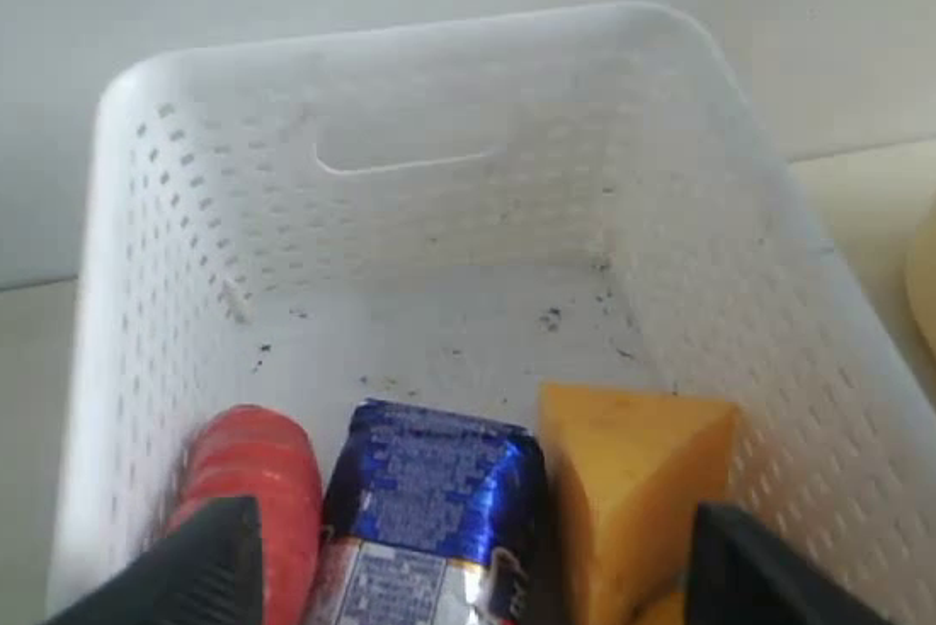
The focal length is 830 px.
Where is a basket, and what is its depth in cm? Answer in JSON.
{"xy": [448, 213], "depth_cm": 25.3}
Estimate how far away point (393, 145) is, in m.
0.229
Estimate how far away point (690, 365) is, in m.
0.229
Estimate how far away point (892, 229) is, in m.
0.292
